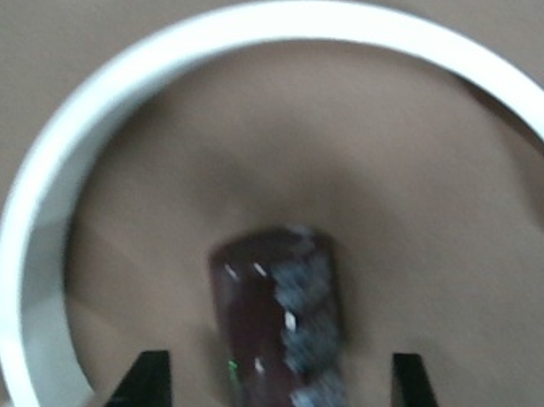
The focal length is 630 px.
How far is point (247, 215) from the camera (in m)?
0.171
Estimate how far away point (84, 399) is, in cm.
18.5
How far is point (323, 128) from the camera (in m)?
0.163
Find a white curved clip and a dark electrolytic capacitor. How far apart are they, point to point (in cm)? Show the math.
White curved clip: at (281, 34), depth ≈ 14.1 cm
Dark electrolytic capacitor: at (281, 356), depth ≈ 15.0 cm
Difference across the image ≈ 7.5 cm
Depth difference = 15.0 - 14.1 = 0.9 cm
Straight-line distance = sqrt(difference across the image^2 + depth difference^2) = sqrt(7.5^2 + 0.9^2) = 7.6 cm
